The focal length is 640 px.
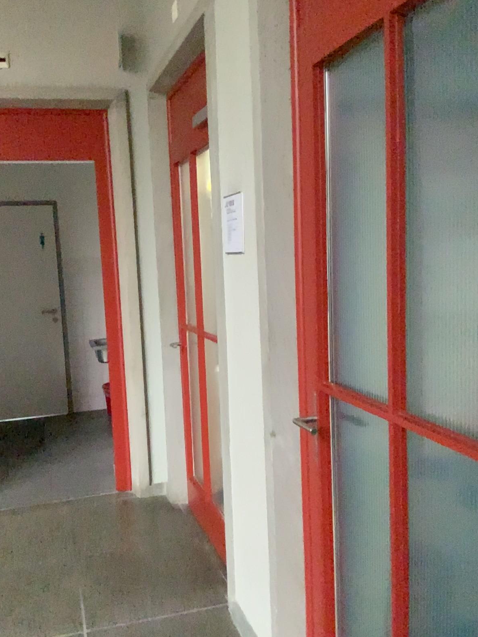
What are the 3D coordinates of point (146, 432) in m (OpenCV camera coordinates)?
(-0.58, 0.72, 4.03)

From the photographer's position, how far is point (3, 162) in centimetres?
375

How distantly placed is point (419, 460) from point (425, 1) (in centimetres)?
117

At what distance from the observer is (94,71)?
3.72 meters

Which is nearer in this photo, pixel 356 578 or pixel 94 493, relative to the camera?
pixel 356 578

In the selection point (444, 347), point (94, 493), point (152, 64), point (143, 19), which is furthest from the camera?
point (94, 493)

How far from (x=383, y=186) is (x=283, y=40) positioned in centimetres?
54

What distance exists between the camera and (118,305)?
397 cm

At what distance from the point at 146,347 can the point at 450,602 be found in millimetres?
2819

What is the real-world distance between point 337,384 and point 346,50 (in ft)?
3.26

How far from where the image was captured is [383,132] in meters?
1.66

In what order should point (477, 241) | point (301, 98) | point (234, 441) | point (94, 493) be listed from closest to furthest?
point (477, 241) < point (301, 98) < point (234, 441) < point (94, 493)

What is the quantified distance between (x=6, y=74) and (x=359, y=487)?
116 inches

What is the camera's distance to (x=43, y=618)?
8.62 feet

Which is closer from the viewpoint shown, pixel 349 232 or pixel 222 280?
pixel 349 232

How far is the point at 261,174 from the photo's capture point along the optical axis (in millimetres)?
2049

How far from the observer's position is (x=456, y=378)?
51.9 inches

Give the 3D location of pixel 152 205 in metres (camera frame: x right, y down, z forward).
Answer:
(-0.52, -0.68, 3.84)

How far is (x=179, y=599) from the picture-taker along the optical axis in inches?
108

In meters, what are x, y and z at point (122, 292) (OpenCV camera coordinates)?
(-0.72, -0.16, 3.96)

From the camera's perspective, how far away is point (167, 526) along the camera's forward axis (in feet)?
11.6

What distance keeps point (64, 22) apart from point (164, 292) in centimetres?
163

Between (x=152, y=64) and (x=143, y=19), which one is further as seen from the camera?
(x=143, y=19)
